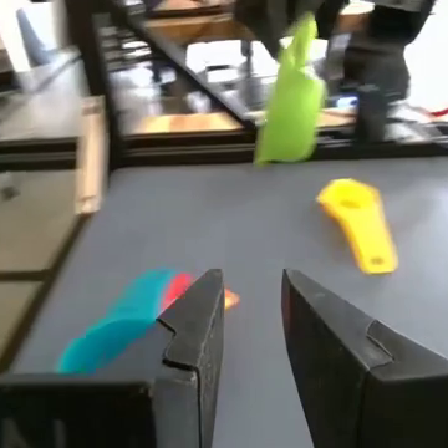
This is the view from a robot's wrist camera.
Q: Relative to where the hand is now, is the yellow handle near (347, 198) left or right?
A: right
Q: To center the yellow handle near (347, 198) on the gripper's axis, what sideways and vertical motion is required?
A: Right: 12.8 cm and down: 7.6 cm.
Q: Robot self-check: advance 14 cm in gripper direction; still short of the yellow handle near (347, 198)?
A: Yes.
